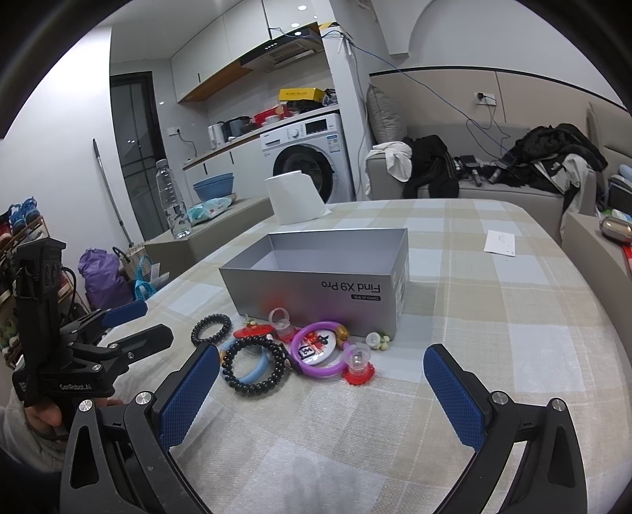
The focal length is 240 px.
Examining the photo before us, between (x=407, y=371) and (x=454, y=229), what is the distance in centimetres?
29.9

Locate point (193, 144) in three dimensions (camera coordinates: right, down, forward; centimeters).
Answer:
(-140.2, -139.7, 208.5)

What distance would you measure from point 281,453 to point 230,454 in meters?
0.038

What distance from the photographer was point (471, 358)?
156 millimetres

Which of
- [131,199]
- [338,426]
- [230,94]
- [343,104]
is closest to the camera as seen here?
[338,426]

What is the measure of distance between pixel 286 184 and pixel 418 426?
21.16 inches

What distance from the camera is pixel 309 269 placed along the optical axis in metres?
0.320

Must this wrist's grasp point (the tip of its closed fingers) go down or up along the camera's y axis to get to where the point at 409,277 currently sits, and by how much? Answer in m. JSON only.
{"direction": "up", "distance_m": 0.033}

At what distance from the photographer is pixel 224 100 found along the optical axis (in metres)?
1.979

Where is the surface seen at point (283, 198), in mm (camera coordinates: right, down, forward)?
(-95, -179, 553)

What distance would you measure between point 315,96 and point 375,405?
1706 millimetres

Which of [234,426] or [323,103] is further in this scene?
[323,103]

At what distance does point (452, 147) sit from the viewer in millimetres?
1340

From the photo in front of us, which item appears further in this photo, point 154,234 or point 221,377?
point 154,234

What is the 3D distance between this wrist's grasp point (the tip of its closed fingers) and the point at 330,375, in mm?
58

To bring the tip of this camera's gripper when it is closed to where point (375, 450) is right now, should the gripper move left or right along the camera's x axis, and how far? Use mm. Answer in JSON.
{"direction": "right", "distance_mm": 30}

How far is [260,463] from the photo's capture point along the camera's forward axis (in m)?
0.118

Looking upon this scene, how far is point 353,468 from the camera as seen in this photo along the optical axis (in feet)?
0.356

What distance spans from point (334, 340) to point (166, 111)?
275.4 cm

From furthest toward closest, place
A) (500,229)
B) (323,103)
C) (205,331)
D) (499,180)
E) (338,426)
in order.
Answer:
(323,103)
(499,180)
(500,229)
(205,331)
(338,426)

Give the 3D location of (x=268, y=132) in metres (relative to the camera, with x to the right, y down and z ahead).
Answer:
(-0.377, -0.982, 1.449)

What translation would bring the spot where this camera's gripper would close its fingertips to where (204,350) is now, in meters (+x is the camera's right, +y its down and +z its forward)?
(-0.053, -0.004, -0.036)

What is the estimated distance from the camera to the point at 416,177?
110.7cm

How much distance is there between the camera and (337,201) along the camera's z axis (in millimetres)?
1519

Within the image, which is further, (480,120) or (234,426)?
(480,120)

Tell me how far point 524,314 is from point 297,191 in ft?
1.684

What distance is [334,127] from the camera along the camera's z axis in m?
1.277
